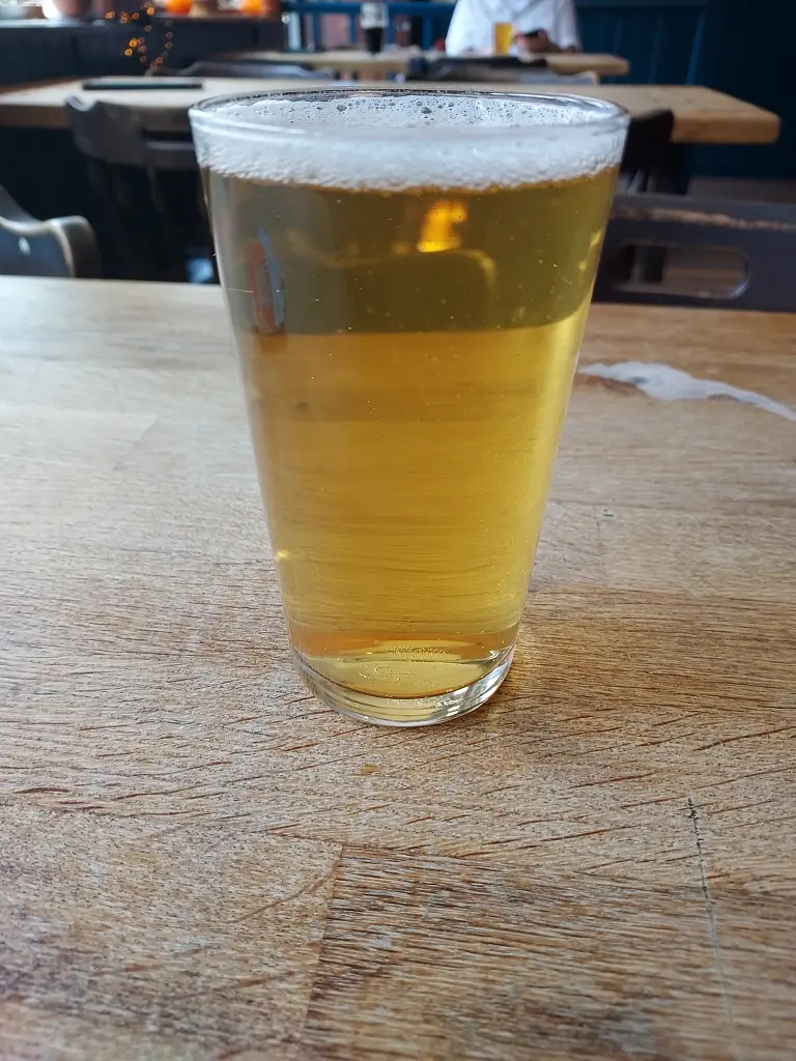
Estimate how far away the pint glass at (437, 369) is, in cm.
19.5
